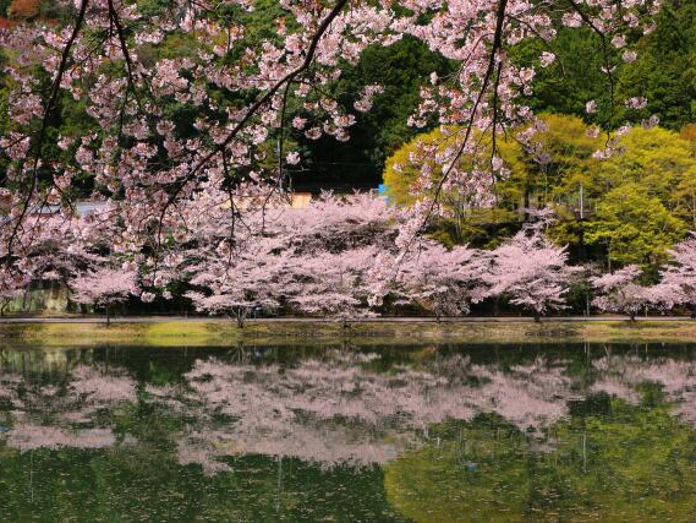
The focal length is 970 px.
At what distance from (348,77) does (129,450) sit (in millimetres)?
36212

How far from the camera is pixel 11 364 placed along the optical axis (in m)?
27.7

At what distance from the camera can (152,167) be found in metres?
10.3

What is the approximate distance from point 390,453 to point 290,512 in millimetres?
3591

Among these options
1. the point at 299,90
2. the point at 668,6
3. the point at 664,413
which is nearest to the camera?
the point at 299,90

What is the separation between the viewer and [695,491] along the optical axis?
12.0 metres

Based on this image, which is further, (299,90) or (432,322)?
(432,322)

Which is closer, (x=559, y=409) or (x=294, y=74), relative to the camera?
(x=294, y=74)

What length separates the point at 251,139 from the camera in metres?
10.9

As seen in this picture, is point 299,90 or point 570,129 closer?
point 299,90

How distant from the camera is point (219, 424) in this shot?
1737 cm

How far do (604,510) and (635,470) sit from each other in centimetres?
233

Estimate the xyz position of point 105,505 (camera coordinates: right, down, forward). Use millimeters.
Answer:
(-2921, 2935, 11663)

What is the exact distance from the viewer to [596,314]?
42.3m

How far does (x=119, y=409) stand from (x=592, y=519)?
438 inches

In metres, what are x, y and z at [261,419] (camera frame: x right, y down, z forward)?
(-1.60, 2.91, 17.82)

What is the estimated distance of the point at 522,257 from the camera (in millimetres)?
38491

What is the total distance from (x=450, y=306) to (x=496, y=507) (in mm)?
27663

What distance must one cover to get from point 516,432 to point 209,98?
8873 millimetres

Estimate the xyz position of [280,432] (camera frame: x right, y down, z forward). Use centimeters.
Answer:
(-115, 292, 1648)

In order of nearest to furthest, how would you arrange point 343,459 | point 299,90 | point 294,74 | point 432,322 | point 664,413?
point 294,74 → point 299,90 → point 343,459 → point 664,413 → point 432,322

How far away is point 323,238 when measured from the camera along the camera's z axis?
42.4 meters

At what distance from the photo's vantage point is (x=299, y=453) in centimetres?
1473
